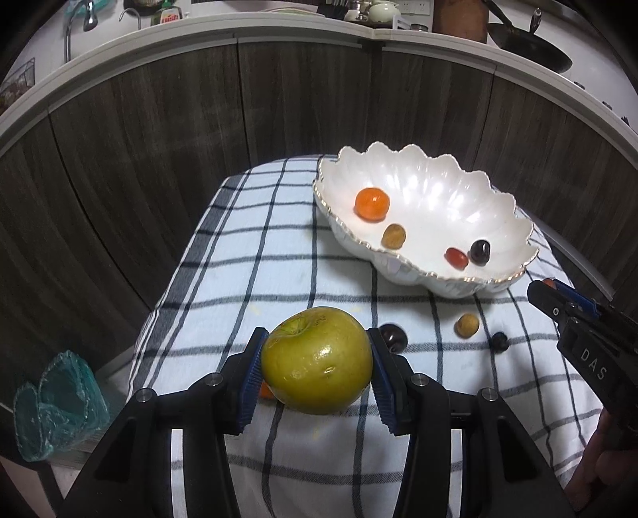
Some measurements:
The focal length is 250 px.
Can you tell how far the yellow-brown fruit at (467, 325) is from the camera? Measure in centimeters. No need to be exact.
19 cm
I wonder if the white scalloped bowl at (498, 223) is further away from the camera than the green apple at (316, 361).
Yes
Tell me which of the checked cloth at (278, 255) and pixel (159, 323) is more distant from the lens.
The checked cloth at (278, 255)
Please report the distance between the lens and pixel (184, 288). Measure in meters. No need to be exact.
0.23 m
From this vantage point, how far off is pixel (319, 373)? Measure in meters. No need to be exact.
0.08 m
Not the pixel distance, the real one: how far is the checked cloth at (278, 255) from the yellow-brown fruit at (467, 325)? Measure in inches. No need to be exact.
8 in
